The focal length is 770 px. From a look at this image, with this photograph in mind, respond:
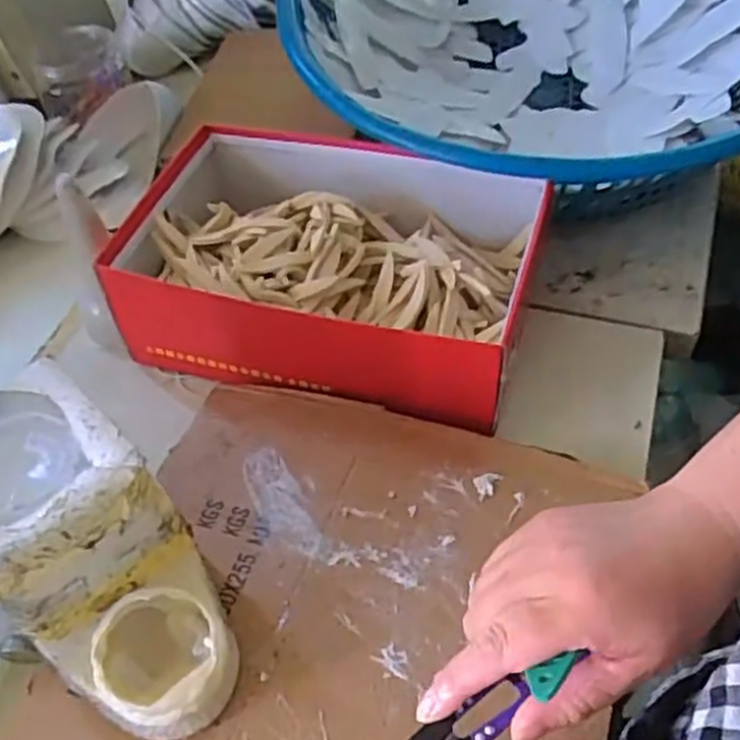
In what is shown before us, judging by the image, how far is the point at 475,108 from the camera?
0.847 meters

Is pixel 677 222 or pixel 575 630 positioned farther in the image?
pixel 677 222

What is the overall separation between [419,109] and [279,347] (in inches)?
13.86

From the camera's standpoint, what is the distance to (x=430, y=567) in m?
0.491

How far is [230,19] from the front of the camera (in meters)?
1.031

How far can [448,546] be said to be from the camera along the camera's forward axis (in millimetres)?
503

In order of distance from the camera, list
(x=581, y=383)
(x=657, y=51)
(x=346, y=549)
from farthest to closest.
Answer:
(x=657, y=51) > (x=581, y=383) > (x=346, y=549)

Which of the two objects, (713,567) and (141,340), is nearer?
(713,567)

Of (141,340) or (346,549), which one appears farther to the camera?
(141,340)

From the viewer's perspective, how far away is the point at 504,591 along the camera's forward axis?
31.0cm

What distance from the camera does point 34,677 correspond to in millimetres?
466

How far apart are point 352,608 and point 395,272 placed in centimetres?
29.3

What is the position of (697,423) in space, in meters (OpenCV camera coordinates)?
(0.511, 0.087, 1.199)

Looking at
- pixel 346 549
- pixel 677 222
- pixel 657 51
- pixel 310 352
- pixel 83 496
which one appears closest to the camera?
pixel 83 496

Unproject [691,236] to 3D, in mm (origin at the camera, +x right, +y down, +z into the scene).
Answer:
(312, -127, 761)

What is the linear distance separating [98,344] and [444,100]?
0.445 m

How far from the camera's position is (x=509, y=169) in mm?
622

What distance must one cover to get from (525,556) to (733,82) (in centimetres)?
63.5

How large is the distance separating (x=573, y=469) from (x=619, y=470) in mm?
33

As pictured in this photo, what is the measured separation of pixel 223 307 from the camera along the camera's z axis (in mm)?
575

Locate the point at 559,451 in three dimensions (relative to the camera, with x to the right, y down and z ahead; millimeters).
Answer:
(143, 63, 577)

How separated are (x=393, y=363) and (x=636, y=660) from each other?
29.7 cm

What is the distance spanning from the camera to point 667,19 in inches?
35.26
